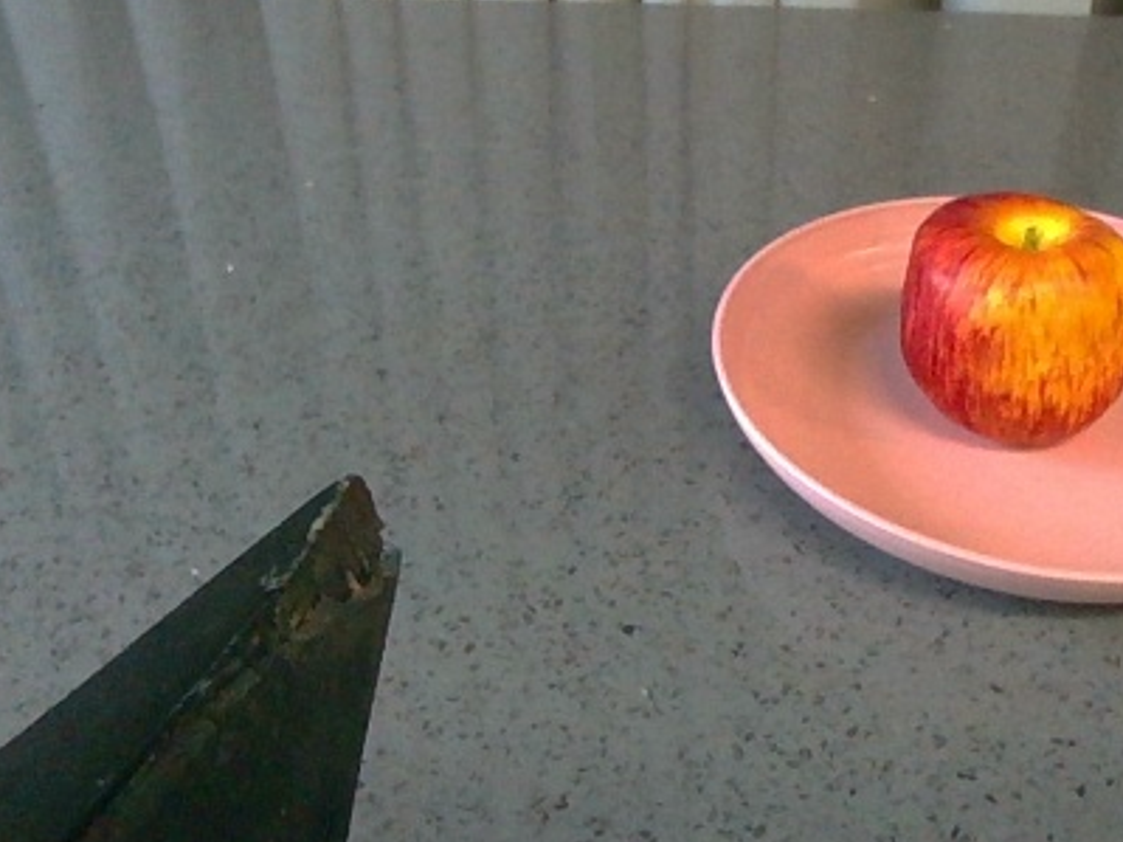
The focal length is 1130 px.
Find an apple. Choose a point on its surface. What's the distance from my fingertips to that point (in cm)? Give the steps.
Where the fingertips would meet: at (830, 492), depth ≈ 10.2 cm
Apple: at (1023, 294), depth ≈ 30.6 cm
Forward = object depth - fingertip depth = 30.6 - 10.2 = 20.4 cm
Right of the fingertips ≈ 7.0 cm
Down from the fingertips ≈ -1.1 cm
Total distance = sqrt(forward^2 + right^2 + down^2) = sqrt(20.4^2 + 7.0^2 + (-1.1)^2) = 21.6 cm
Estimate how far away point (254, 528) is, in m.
0.31
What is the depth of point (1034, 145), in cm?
55.6
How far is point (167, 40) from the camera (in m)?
0.66
